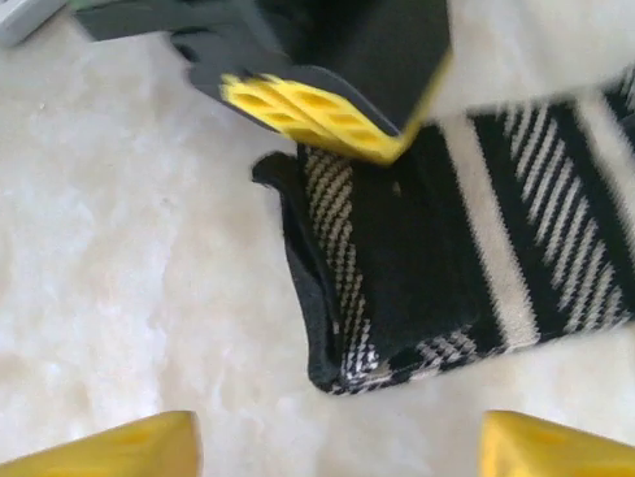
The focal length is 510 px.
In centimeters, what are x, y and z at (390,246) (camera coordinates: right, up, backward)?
(2.2, -0.2, -15.5)

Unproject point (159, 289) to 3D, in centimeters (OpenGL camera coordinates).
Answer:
(-5.5, -1.8, -17.9)

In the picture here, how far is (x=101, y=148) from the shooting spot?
0.198m

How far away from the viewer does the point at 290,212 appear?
0.163 meters

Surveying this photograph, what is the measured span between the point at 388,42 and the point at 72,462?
106 mm

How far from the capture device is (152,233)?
0.186 m

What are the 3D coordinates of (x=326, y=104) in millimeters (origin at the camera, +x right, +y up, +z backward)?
(2, 34, -129)

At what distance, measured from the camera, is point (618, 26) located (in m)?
0.194

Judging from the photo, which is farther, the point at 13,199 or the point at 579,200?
the point at 13,199

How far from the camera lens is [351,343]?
5.75 inches

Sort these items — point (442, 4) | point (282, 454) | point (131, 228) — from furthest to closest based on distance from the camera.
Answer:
point (131, 228), point (282, 454), point (442, 4)

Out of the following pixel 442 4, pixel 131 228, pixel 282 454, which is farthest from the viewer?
pixel 131 228

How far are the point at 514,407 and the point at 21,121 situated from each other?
0.691ft

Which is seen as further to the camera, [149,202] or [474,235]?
[149,202]

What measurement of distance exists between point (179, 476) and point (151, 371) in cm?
9.3

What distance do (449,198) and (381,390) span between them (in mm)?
66

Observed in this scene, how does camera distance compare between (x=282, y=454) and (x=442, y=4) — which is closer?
(x=442, y=4)

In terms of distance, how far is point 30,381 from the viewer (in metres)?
0.174

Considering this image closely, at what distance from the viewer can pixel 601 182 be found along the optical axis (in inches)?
6.45

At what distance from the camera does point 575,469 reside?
68 mm

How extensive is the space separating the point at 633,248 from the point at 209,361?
0.464ft

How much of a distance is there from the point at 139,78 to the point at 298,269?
110 millimetres

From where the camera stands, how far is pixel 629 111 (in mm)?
172
